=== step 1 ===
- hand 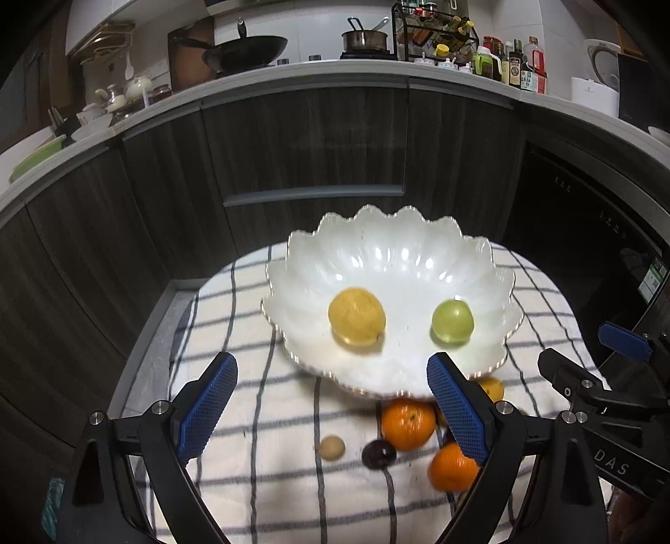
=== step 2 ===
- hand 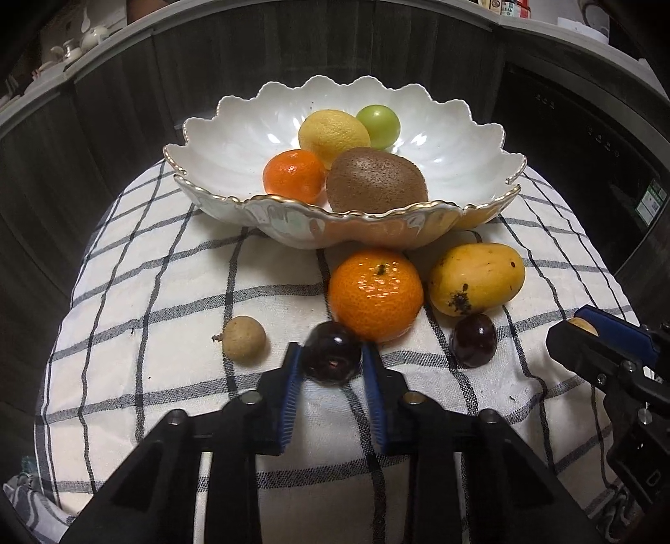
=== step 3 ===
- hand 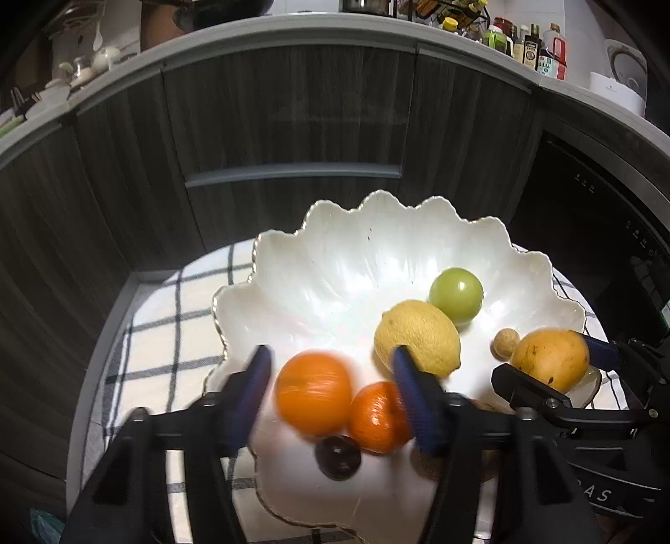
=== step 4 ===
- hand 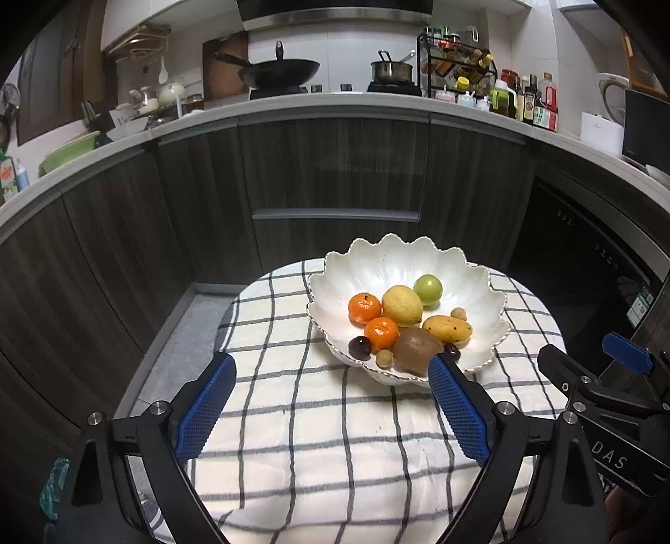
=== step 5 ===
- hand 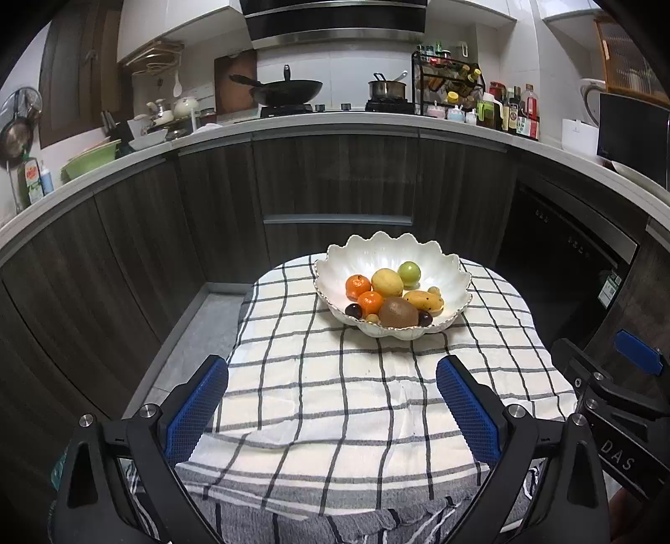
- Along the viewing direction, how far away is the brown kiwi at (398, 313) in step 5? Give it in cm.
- 38.8 centimeters.
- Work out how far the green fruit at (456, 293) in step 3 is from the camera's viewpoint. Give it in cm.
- 18.5 centimeters.
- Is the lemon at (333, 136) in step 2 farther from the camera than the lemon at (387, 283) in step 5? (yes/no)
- No.
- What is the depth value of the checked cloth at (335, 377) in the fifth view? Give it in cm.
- 35.7 centimeters.
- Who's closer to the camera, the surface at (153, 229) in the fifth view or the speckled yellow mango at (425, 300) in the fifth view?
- The speckled yellow mango at (425, 300) in the fifth view.
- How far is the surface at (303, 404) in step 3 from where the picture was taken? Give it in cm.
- 11.1 centimeters.
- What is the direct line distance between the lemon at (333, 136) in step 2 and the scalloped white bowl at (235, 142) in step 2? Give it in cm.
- 11.2 centimeters.
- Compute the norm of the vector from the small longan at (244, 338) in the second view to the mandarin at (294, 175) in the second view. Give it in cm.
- 11.0 centimeters.
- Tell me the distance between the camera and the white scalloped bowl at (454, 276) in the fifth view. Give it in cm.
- 46.3 centimeters.
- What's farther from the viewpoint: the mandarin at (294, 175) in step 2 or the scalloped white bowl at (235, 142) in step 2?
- The scalloped white bowl.
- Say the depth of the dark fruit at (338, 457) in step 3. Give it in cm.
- 11.4 centimeters.
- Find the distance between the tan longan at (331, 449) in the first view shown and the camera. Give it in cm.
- 18.5 centimeters.
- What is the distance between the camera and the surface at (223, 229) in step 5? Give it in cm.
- 105.5 centimeters.
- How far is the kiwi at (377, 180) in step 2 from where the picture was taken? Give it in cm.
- 13.5 centimeters.
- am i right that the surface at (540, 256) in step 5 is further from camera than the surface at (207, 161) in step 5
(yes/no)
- No.
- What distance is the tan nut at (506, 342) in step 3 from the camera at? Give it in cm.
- 17.7 centimeters.
